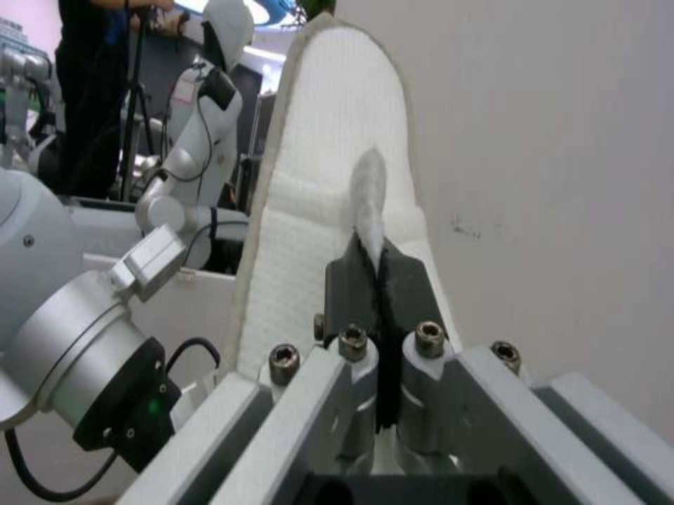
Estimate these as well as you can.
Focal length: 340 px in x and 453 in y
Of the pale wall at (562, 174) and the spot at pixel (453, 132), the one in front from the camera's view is the pale wall at (562, 174).
